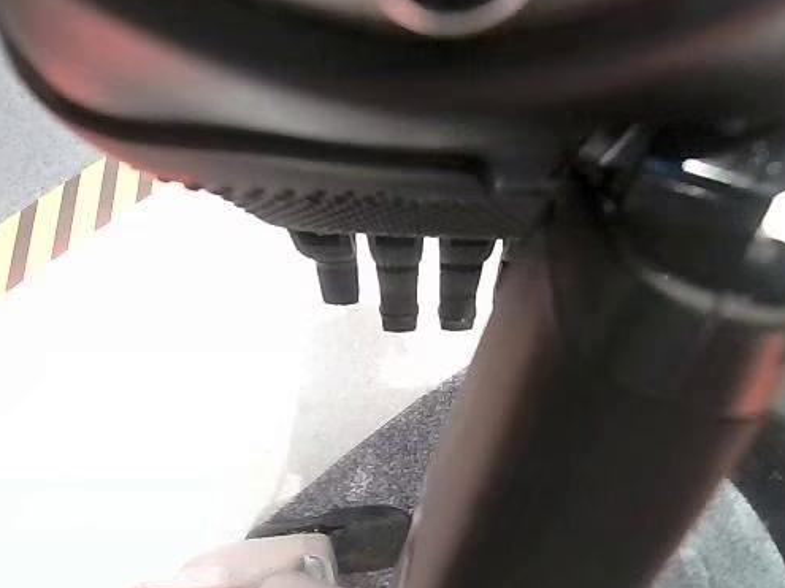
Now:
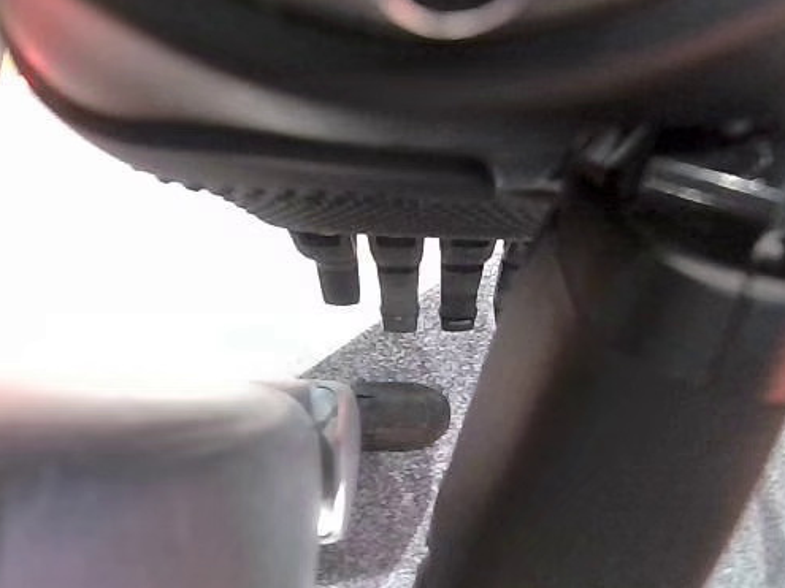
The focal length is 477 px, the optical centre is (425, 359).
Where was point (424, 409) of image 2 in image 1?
[391, 531]
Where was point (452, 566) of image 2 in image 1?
on the gripper
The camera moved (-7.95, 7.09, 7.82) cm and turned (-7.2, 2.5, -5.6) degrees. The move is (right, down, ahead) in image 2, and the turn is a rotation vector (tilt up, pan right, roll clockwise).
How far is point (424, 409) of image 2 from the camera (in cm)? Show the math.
In image 1: (391, 531)
Lens distortion: small
Corrected for the turn = (391, 531) rotated by (7.2, -2.5, 5.6) degrees = (358, 462)
Shift in x = 358 - 424 = -66 px
Pixels from centre = 358 - 425 = -67 px
Depth = (focal length * move right - pixels from centre * move ahead) / shift = (477 * (-7.95) - (-67) * 7.82) / (-66) = (-3792.15 - (-523.94)) / (-66) = -3268.21 / (-66) = 49.5 cm
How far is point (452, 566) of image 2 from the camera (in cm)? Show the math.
In image 1: it moves with the camera, so can't triangulate
Depth by eye ~ 10.2 cm
